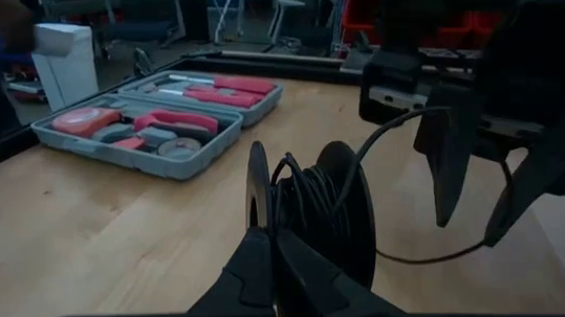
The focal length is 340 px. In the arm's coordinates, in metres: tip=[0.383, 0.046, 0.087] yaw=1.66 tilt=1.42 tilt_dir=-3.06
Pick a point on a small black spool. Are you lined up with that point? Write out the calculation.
Small black spool: at (309, 207)
Where the gripper would land if lowered straight down: below the image
Error right in the image ≈ 0.015 m
Error up in the image ≈ 0.018 m
Image right, in the arm's axes = (cos(yaw), sin(yaw)) = (cos(1.66), sin(1.66)) = (-0.089, 0.996)
Image up, in the arm's axes = (-sin(yaw), cos(yaw)) = (-0.996, -0.089)
Move = error right · image right + error up · image up = 0.015 · (-0.089, 0.996) + 0.018 · (-0.996, -0.089) = (-0.019, 0.013) m
Goal = tip + move = (0.383, 0.046) + (-0.019, 0.013) = (0.364, 0.059) m
Distance to move = √((-0.019)² + 0.013²) = 0.023 m
Lined up (within 0.02 m)? 0.023 ≥ 0.02, so no
